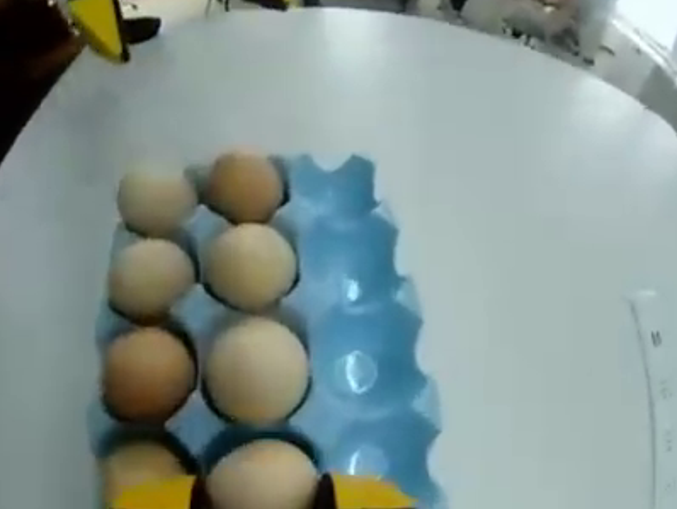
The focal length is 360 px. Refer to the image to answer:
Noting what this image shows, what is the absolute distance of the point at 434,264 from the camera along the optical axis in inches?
8.10

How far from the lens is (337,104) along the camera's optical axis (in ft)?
0.928

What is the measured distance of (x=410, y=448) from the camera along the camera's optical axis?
0.128 m

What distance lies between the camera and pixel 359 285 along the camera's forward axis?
166 millimetres

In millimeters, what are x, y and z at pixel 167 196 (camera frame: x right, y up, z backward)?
(-83, 31, -162)

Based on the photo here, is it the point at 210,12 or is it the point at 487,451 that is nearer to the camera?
the point at 487,451

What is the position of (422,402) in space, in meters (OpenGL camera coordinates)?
(0.035, -0.057, -0.131)

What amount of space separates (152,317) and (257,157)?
3.69 inches

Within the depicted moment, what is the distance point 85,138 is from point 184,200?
0.590 ft

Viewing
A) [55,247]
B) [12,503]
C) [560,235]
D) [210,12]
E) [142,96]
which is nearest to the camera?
[12,503]

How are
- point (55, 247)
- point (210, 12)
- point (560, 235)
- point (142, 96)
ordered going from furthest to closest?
point (210, 12) → point (142, 96) → point (560, 235) → point (55, 247)

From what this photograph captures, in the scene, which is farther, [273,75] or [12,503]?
[273,75]

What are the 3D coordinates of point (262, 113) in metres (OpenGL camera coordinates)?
(-0.055, 0.115, -0.269)

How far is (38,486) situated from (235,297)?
0.152 metres

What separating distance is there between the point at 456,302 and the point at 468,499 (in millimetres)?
106

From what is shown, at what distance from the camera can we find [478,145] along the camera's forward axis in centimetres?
27.8

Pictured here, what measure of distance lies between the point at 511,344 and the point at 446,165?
13.5cm

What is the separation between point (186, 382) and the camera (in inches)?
4.62

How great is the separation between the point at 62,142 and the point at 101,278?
18.1 centimetres

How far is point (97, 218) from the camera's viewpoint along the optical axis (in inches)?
7.88

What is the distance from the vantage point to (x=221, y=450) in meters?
0.109

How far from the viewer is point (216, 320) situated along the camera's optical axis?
5.30 inches

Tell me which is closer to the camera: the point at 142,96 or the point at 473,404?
the point at 473,404
